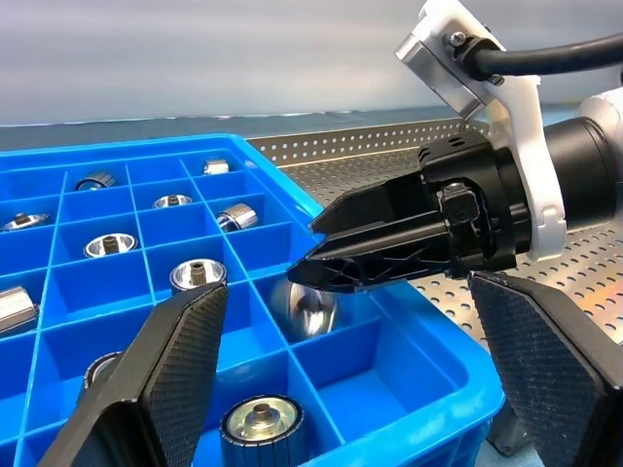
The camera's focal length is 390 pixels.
(1) distance camera the spot at x=307, y=306
In inches, please. Round it.
Solution: Roughly 8 in from the viewpoint.
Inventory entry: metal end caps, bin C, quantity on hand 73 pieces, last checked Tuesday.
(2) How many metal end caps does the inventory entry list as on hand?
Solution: 73 pieces
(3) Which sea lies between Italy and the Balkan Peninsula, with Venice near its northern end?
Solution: The Adriatic Sea lies between Italy and the Balkan Peninsula.
(4) depth from camera for point x=333, y=334
In inches, please. Round it.
Solution: It's about 7 in away.
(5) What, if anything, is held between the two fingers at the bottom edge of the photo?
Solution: Nothing
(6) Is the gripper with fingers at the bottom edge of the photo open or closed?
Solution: The gripper is open.
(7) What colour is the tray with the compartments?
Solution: Bright blue
